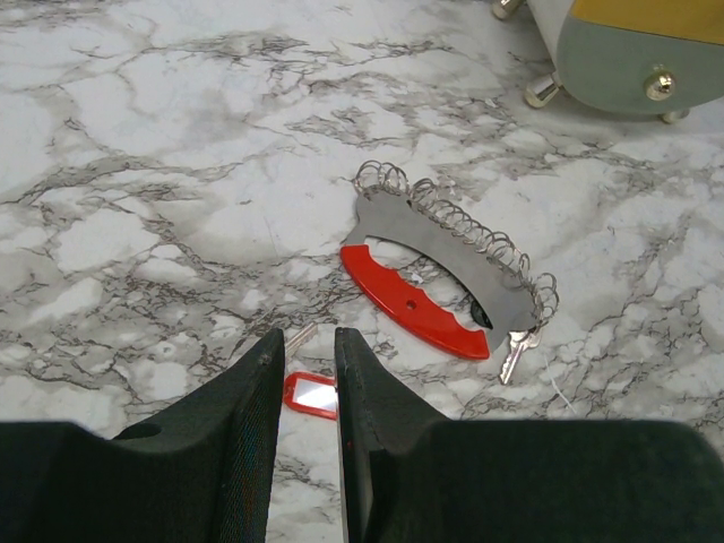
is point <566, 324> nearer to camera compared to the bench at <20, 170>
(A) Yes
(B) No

(B)

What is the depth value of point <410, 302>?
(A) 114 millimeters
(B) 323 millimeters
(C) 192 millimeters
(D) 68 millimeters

(B)

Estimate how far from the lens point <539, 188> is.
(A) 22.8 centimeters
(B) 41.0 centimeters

(B)

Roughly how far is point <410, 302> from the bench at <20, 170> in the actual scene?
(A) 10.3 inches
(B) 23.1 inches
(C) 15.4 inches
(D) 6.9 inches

(A)

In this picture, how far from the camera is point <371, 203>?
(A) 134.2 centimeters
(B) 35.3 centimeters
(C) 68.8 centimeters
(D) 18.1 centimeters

(B)

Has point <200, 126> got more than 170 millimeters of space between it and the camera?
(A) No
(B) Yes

(B)

